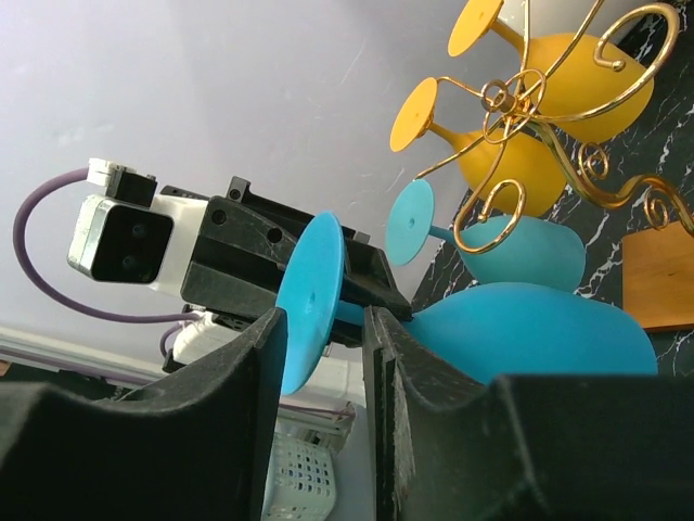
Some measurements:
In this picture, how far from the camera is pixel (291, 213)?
25.0 cm
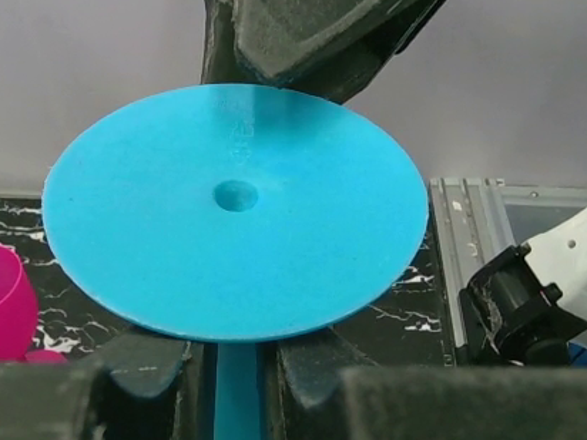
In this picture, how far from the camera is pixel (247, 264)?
9.7 cm
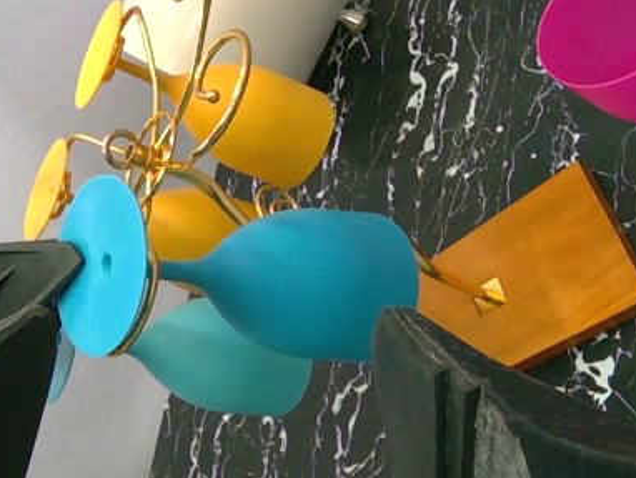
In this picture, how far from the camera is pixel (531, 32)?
60.1 cm
